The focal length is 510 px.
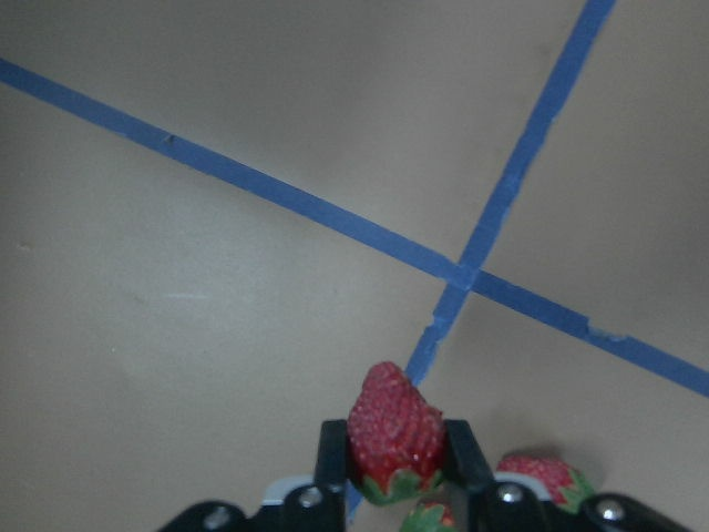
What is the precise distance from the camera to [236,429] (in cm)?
24.4

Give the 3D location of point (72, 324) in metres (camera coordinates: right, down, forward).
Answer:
(-0.135, 0.027, 0.244)

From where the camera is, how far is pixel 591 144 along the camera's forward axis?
7.76 inches

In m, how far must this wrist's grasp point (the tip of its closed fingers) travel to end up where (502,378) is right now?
0.079

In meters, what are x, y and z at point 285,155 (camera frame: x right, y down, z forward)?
(-0.029, -0.046, 0.214)

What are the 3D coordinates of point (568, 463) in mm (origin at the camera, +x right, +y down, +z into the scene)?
(93, 86, 224)

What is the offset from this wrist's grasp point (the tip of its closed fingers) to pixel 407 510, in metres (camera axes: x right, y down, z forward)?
(0.012, 0.056, 0.080)

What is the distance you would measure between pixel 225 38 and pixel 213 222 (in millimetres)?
75

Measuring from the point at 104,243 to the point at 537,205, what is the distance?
0.189 meters

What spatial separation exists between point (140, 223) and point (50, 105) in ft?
0.207

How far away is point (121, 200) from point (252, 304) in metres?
0.074

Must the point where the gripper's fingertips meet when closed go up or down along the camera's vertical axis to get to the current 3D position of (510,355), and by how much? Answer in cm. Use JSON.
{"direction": "up", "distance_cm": 2.1}

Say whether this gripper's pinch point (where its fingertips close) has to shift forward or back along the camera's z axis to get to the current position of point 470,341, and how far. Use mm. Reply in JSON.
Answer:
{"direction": "forward", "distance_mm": 59}

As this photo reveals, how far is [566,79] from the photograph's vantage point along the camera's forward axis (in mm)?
194

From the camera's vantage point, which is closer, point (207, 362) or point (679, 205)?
point (679, 205)

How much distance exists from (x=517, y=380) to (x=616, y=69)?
12.9 centimetres

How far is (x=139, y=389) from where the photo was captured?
0.808 feet

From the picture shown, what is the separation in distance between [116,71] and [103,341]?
0.123m

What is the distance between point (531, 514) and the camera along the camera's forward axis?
10.5cm

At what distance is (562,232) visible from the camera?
20.5 cm

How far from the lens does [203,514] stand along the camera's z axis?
0.104 m

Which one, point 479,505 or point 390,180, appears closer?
point 479,505

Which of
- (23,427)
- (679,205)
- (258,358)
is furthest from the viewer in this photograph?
(23,427)

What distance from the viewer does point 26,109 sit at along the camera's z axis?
22.5 centimetres

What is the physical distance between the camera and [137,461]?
25.5cm

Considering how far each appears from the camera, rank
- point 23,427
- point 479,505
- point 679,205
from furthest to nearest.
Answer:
point 23,427
point 679,205
point 479,505
